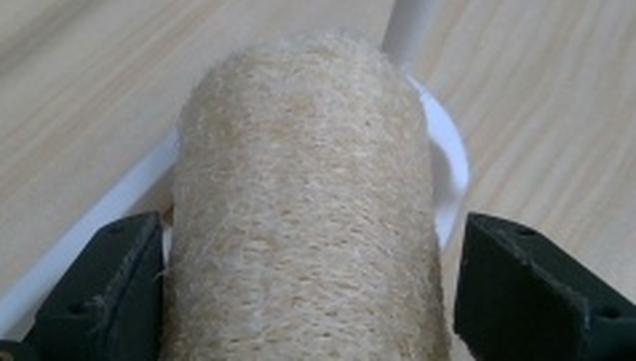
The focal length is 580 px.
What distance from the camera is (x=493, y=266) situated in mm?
88

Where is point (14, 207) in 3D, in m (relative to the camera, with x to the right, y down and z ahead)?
(-0.075, 0.006, 0.136)

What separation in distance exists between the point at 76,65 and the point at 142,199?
0.057m

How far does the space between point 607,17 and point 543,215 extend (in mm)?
80

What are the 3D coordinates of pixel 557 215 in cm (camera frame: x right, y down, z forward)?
(6.1, 0.9, 15.5)

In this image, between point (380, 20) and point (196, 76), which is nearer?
point (196, 76)

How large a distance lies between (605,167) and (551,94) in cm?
2.6

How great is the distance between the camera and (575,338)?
2.75 inches

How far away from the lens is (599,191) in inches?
6.33

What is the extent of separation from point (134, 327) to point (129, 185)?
59 millimetres

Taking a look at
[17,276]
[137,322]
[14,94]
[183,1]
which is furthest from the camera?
[183,1]

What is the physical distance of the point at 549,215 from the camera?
0.155 metres

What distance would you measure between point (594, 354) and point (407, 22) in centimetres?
7.6

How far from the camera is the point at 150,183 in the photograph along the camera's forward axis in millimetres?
128

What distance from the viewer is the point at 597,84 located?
180mm

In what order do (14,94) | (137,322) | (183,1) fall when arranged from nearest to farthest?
(137,322), (14,94), (183,1)

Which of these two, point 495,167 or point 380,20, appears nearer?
point 495,167

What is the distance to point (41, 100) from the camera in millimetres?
152

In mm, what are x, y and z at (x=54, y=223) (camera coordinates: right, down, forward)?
(-64, 10, 135)

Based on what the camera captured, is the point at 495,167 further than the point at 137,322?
Yes

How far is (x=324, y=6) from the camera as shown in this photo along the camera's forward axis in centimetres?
18.3

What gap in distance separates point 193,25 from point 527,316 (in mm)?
131

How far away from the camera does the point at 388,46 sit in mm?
131
